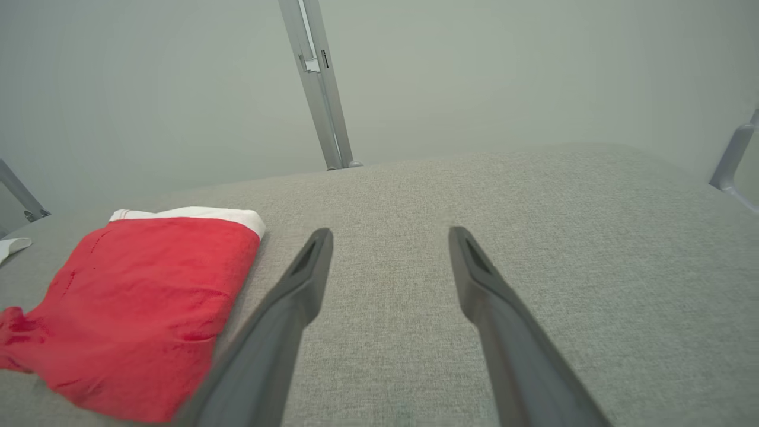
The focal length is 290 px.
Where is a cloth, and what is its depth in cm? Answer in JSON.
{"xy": [114, 338], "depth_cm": 17.6}
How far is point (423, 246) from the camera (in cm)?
26.1
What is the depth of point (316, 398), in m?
0.173
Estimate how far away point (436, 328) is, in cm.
19.7
